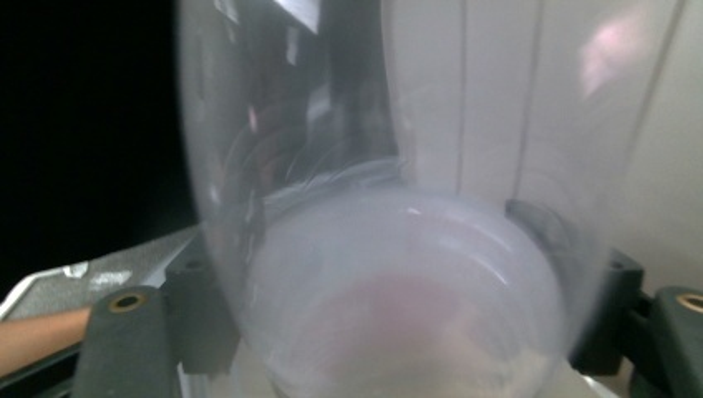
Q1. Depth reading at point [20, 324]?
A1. 14.1 inches

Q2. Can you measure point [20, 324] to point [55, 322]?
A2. 1.4 inches

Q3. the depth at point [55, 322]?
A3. 14.0 inches

